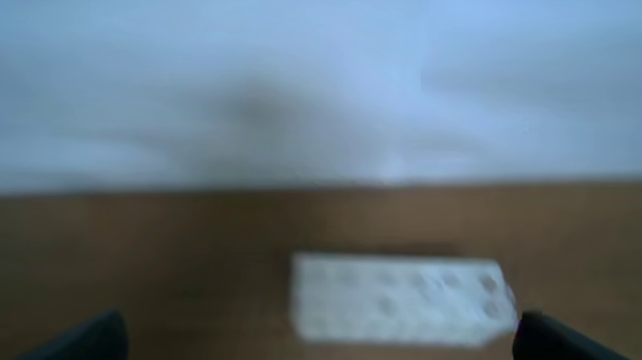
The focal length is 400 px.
Query: What distance is the spot at x=177, y=151 from the camera at? Give it in inches.
Result: Approximately 17.2 inches
Query: Checking: how far is the spot at x=508, y=270 from my camera right now? Give it in inches.
Result: Approximately 17.5 inches
Query: Depth to the spot at x=565, y=191, please. Give it in inches.
Result: Approximately 19.9 inches
